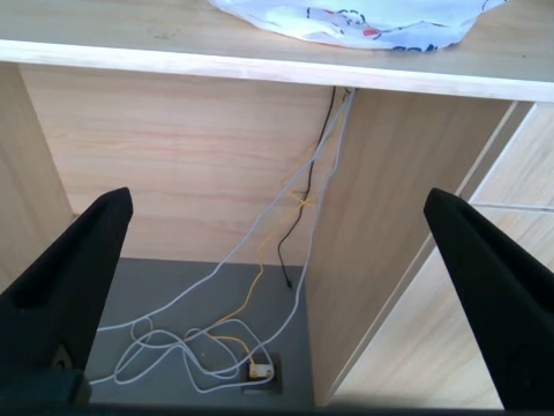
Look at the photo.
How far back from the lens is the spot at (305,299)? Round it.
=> It's about 125 cm away.
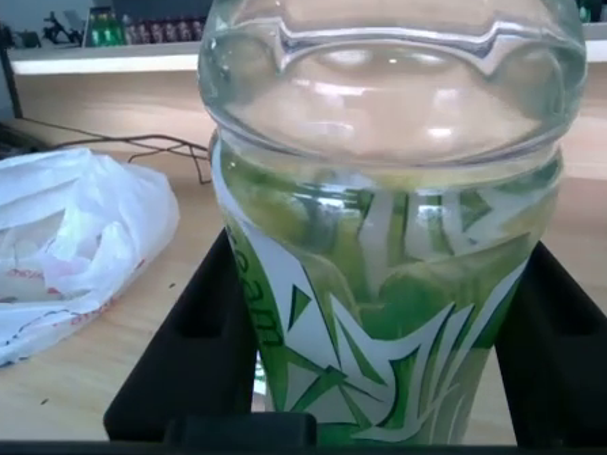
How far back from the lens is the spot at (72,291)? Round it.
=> It's about 44 cm away.
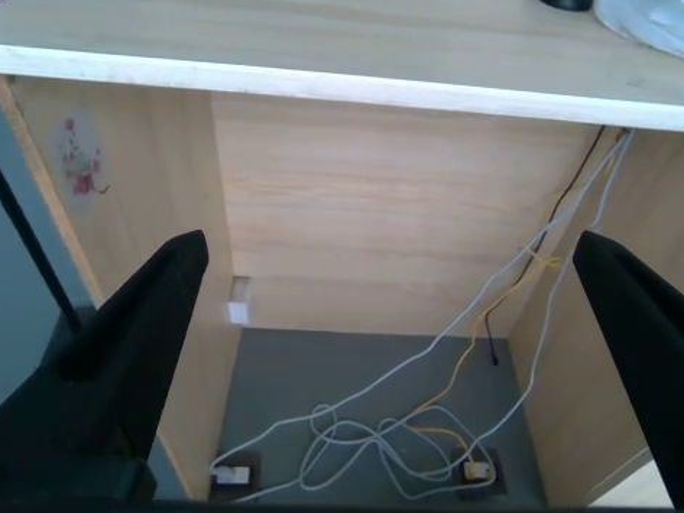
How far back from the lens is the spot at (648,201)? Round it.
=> It's about 80 cm away.
